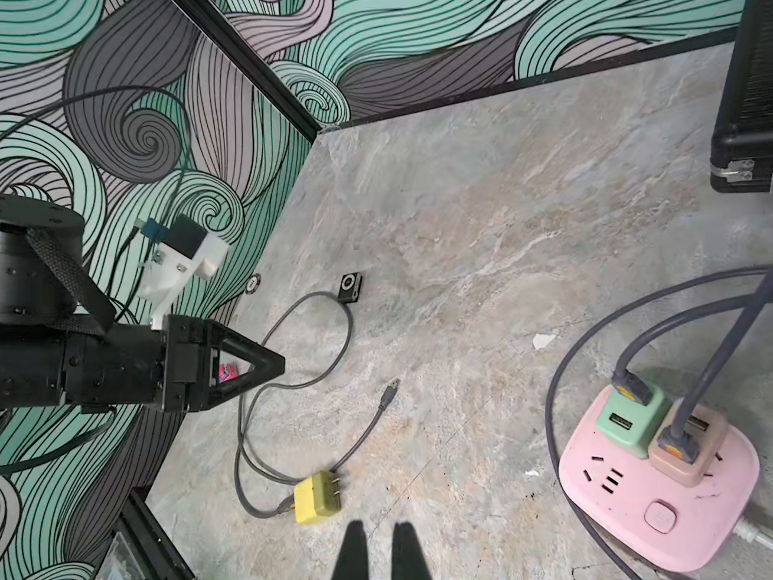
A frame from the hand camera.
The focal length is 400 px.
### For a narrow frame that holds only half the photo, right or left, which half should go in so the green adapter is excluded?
left

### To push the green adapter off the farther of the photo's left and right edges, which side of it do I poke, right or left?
right

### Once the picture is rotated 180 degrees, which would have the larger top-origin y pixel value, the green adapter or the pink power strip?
the green adapter

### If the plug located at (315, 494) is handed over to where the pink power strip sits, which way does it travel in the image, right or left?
right

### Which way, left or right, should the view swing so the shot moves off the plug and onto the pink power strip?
right

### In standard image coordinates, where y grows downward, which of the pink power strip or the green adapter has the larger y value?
the pink power strip

